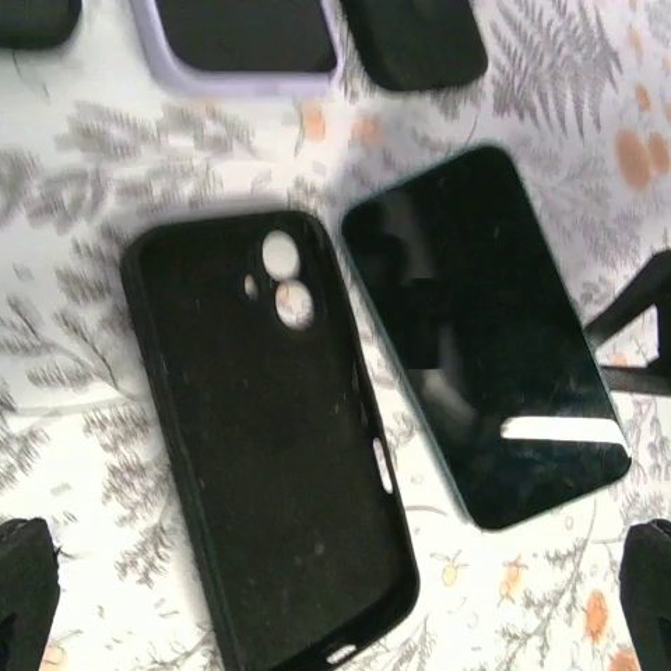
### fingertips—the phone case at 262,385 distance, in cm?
11.0 cm.

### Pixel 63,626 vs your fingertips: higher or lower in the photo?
Lower.

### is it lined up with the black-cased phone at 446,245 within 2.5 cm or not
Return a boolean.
False

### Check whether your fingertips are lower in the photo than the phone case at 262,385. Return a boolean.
True.

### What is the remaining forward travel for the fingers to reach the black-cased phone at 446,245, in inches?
6.0 in.

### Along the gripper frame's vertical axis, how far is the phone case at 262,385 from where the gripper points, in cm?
2.9 cm down.

